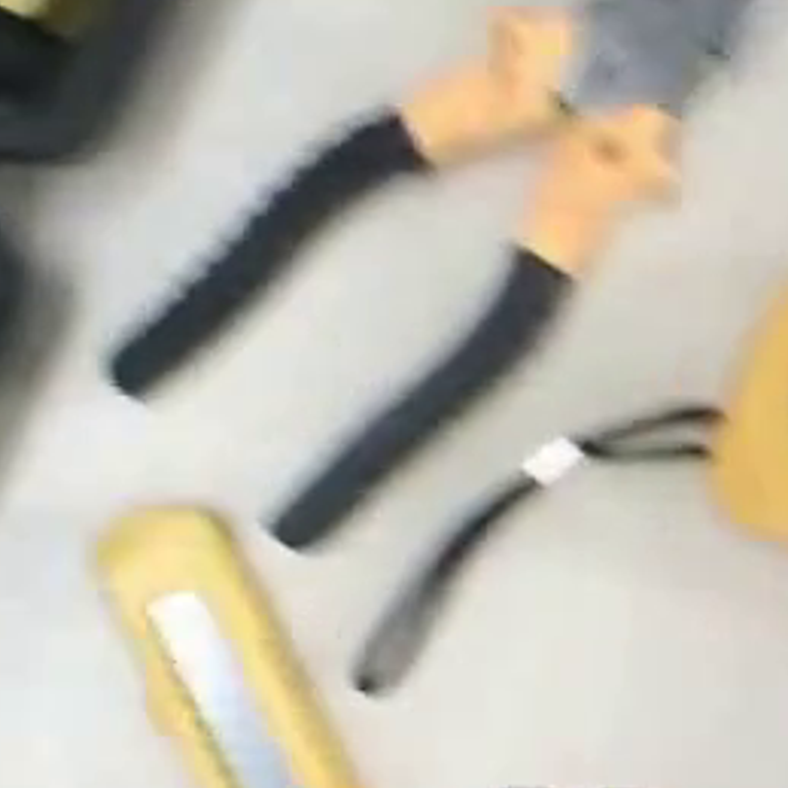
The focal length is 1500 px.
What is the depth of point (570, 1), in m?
0.275
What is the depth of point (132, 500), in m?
0.271
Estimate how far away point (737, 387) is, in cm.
26.1
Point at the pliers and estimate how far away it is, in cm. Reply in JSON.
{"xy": [594, 177], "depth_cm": 25.7}
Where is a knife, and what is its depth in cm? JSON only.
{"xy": [257, 743], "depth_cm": 26.6}
